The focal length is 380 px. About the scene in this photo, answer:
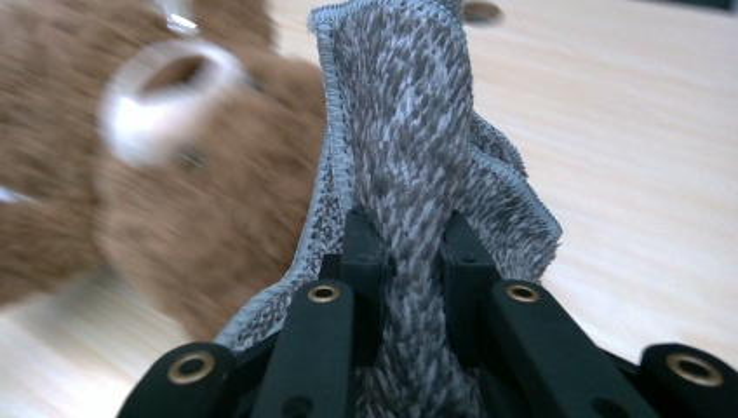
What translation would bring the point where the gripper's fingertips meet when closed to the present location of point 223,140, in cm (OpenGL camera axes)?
(-6.0, 3.1, -2.1)

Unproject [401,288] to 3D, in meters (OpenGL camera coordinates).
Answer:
(0.007, -0.017, -0.080)

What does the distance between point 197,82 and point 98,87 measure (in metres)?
0.051

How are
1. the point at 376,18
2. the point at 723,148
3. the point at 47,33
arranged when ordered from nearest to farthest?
the point at 376,18 < the point at 47,33 < the point at 723,148

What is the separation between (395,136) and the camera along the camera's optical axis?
3.34 inches

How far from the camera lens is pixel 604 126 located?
0.282m

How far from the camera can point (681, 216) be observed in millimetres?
235

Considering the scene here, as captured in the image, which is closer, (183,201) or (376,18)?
(376,18)

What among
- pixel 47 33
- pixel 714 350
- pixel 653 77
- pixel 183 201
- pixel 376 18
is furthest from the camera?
pixel 653 77

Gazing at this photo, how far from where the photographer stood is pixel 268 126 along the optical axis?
0.455ft

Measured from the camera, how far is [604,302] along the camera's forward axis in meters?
0.207

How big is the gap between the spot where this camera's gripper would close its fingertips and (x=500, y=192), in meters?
0.034

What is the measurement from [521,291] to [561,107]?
27.3cm

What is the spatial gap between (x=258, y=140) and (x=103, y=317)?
6.26 inches

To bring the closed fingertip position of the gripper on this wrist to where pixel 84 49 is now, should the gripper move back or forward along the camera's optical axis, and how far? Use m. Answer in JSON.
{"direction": "forward", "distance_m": 0.050}

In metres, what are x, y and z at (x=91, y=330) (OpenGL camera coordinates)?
(-0.154, -0.068, -0.209)

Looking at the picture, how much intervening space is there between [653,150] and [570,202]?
84mm

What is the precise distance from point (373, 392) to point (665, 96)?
1.137 feet

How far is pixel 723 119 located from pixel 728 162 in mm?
46

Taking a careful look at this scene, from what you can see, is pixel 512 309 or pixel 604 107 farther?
pixel 604 107

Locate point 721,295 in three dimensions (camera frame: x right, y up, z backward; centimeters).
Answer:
(19.4, -4.7, -20.6)

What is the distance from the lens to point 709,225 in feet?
0.758

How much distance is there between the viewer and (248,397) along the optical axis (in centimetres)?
6.3

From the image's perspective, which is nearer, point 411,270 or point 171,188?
point 411,270

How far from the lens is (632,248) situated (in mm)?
224

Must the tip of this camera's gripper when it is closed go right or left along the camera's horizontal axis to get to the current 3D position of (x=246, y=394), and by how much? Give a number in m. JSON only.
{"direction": "left", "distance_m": 0.029}

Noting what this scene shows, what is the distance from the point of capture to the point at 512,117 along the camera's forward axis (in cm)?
29.1
